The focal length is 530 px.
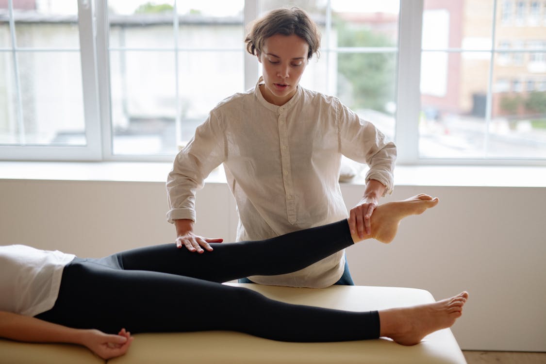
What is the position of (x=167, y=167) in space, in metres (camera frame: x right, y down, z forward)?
(-0.58, -0.08, 2.90)

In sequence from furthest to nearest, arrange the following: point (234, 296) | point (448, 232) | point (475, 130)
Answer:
point (475, 130) → point (448, 232) → point (234, 296)

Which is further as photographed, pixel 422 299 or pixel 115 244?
pixel 115 244

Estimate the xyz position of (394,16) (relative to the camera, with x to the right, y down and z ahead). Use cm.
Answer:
(64, -87, 280)

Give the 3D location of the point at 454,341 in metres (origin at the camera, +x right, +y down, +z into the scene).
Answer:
(0.54, 0.48, 1.58)

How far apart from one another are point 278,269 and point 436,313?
1.64 feet

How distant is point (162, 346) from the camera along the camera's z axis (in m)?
1.53

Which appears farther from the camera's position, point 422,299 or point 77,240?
point 77,240

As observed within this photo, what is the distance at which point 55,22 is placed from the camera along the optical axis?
2.95 meters

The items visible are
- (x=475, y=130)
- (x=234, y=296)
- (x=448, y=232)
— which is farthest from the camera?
(x=475, y=130)

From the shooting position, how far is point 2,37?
117 inches

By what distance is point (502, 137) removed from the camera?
2906 millimetres

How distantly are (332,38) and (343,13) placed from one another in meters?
0.14

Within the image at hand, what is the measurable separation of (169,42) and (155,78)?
22cm

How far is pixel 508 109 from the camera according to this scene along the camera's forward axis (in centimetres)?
287

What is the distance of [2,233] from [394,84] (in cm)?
217

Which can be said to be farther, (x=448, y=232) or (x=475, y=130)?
(x=475, y=130)

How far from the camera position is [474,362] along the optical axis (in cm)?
240

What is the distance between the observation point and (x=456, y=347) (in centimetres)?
156

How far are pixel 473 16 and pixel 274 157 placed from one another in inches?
66.9

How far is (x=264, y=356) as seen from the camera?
1.48 m

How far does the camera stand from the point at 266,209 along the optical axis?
1.78 meters

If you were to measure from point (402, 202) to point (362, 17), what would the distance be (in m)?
1.44
